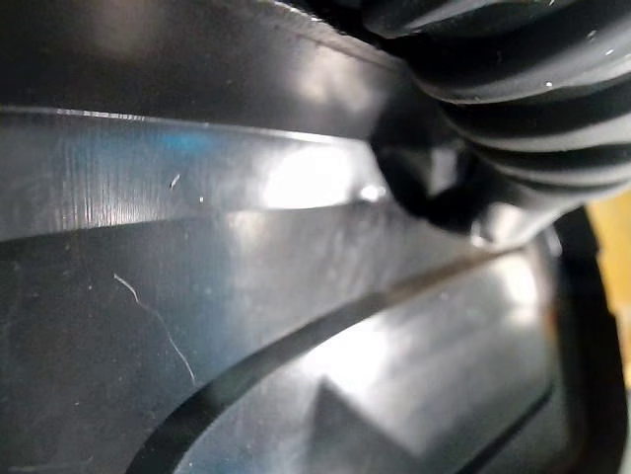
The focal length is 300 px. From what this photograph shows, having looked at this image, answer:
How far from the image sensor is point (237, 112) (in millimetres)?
75

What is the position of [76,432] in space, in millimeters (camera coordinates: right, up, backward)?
(-49, -37, -59)

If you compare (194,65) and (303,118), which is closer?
(194,65)

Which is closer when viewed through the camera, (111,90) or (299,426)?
(111,90)

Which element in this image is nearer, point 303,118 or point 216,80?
point 216,80

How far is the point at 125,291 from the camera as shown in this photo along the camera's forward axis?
0.067 metres

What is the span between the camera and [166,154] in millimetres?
73

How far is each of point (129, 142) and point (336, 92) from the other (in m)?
0.050

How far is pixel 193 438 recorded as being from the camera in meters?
0.067

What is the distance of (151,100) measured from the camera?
0.217ft

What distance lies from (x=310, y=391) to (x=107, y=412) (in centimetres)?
4.7

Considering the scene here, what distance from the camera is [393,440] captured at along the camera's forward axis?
0.097 metres

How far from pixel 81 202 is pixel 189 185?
2.2 centimetres

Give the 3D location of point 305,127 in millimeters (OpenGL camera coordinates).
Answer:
(-6, 35, -89)

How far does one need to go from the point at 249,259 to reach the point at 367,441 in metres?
0.066

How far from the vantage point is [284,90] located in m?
0.069

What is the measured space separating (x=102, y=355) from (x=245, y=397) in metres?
0.034

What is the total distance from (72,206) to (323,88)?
0.199 feet

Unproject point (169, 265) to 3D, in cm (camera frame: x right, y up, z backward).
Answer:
(-3.8, -0.5, -7.2)

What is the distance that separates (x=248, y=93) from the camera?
6.9cm

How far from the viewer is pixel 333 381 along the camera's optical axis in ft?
0.293
